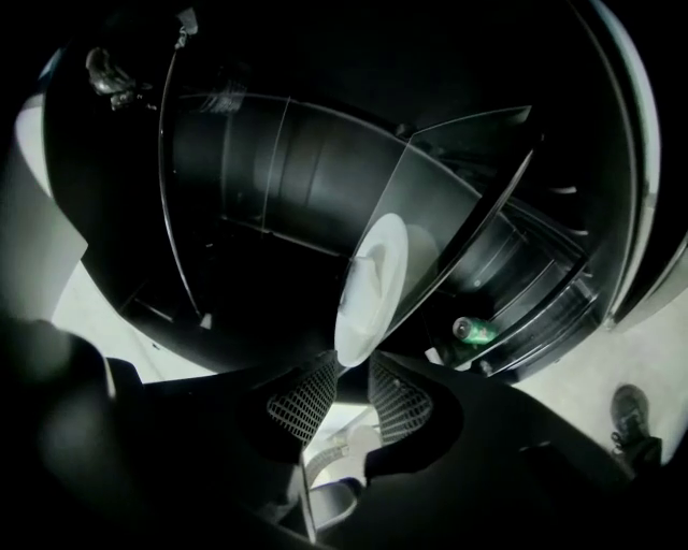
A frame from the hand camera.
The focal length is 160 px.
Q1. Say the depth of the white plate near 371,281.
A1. 144mm

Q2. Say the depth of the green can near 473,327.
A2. 298mm

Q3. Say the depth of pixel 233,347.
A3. 171mm

